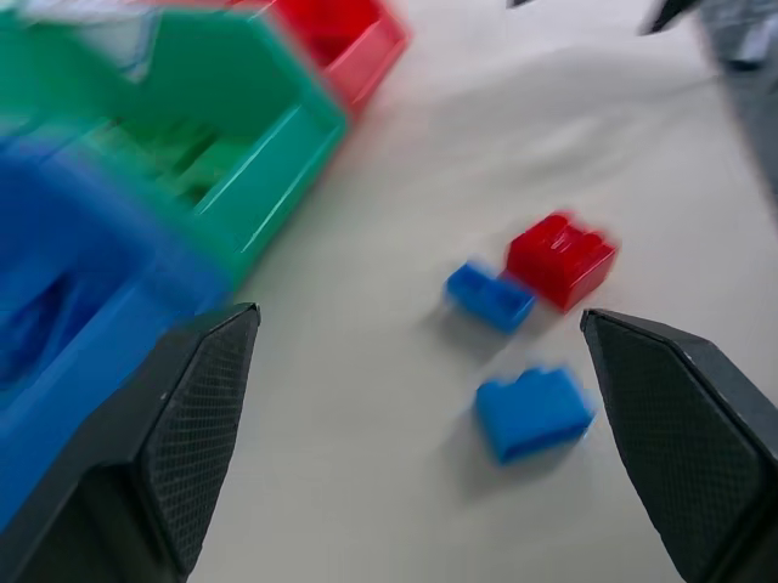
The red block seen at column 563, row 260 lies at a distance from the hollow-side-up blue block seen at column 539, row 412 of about 7 centimeters.
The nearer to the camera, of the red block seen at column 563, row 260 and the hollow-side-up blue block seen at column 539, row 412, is the hollow-side-up blue block.
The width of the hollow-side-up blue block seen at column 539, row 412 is 3 centimeters.
